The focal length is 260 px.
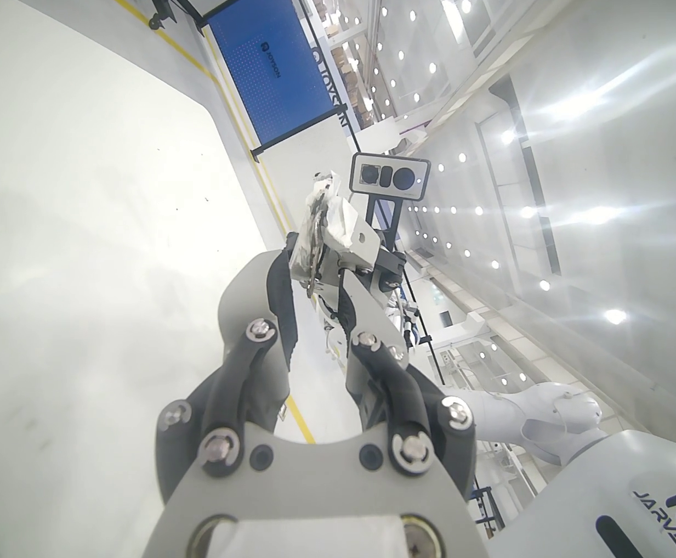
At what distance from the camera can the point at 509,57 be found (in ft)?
10.325

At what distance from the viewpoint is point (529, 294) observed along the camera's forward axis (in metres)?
4.855

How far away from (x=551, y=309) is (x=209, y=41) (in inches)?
240.36

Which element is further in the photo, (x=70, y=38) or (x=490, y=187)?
(x=490, y=187)

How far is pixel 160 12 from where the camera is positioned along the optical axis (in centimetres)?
154.6

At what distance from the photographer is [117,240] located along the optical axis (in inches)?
10.31

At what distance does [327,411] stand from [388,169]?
2.598 m

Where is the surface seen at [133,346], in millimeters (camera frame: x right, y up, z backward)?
(-204, -68, -244)

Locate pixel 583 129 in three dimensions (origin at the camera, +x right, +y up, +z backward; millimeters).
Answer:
(2655, 1614, -2734)

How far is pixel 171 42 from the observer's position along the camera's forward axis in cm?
185.2

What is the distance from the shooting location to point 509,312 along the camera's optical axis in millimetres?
5578

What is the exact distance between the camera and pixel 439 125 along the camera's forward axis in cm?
539.1

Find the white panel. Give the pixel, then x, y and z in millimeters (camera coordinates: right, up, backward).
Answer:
(308, 155), at (-326, 1372, -2864)

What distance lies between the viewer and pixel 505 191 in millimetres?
4437

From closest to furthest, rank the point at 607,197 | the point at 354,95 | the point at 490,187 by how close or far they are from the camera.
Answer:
1. the point at 607,197
2. the point at 490,187
3. the point at 354,95

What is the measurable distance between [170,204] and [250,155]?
2.912 meters

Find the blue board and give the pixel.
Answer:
(267, 81)

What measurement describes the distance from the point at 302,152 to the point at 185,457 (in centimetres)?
317.2

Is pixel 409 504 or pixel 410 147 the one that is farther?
pixel 410 147
